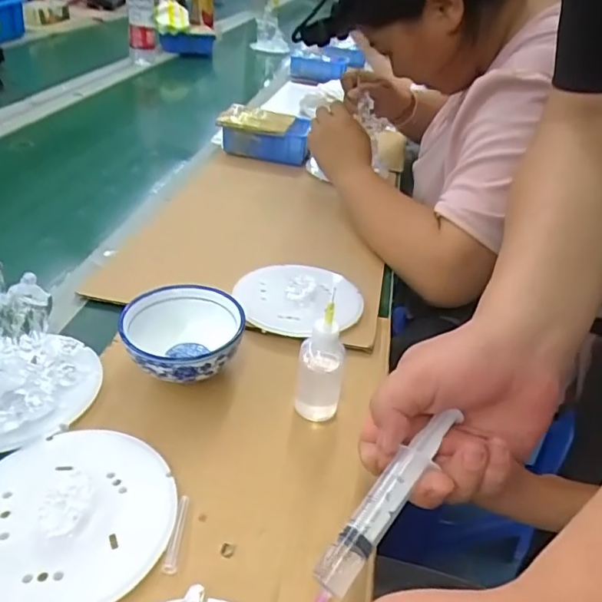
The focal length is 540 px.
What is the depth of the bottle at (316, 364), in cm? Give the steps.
Opposite edges: (333, 288), (319, 422)
Actual span ≈ 10.5 cm
Apparent span = √((333 − 319)² + (422 − 288)²) = 135 px
Distance = focal length × actual span ÷ apparent span = 540 × 10.5 ÷ 135 = 42.0 cm
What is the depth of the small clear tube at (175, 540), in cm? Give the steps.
Opposite edges: (182, 495), (168, 574)
Actual span ≈ 5.1 cm
Apparent span = √((182 − 168)² + (574 − 495)²) = 80 px
Distance = focal length × actual span ÷ apparent span = 540 × 5.1 ÷ 80 = 34.4 cm
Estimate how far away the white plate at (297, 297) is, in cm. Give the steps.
Opposite edges: (233, 296), (362, 297)
Actual span ≈ 13.5 cm
Apparent span = √((362 − 233)² + (297 − 296)²) = 129 px
Distance = focal length × actual span ÷ apparent span = 540 × 13.5 ÷ 129 = 56.5 cm
